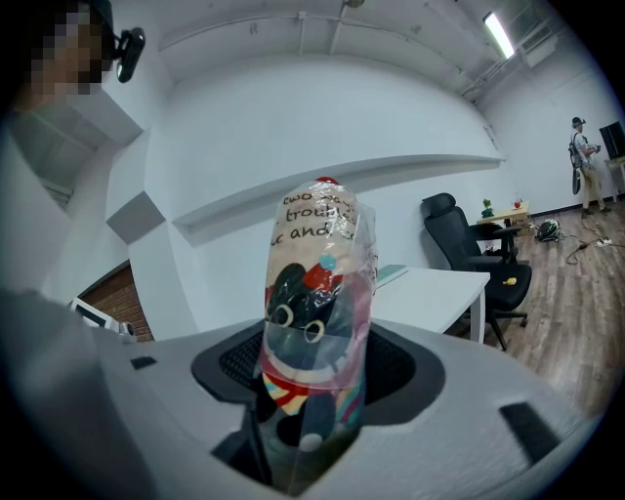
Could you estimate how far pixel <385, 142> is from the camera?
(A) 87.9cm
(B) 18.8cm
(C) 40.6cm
A
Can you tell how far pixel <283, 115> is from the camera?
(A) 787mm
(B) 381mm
A
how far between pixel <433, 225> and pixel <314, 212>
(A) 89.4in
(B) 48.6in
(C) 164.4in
B
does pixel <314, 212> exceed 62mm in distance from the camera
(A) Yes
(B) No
A
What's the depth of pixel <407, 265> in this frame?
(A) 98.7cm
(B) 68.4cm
A
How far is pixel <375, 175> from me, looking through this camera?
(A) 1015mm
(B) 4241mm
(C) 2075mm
A
